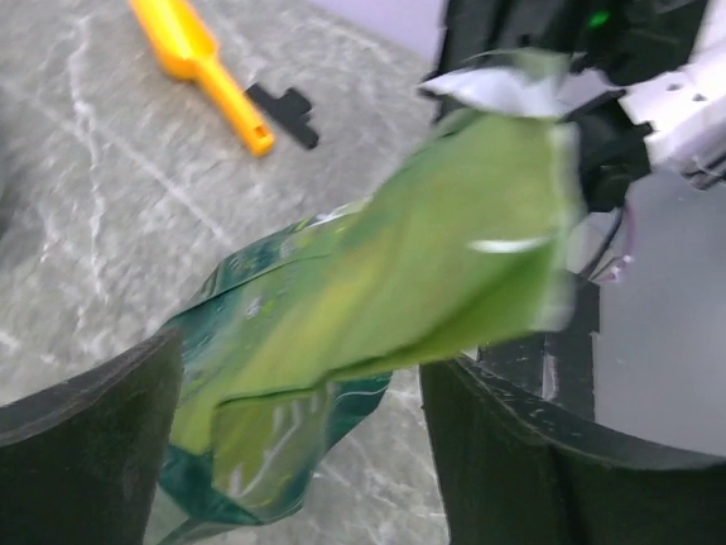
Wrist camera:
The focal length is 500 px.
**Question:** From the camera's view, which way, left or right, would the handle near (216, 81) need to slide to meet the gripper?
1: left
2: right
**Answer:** 2

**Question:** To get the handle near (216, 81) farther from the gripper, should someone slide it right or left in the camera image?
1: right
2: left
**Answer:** 2

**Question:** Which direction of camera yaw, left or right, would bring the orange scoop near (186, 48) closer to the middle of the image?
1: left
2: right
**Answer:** 1

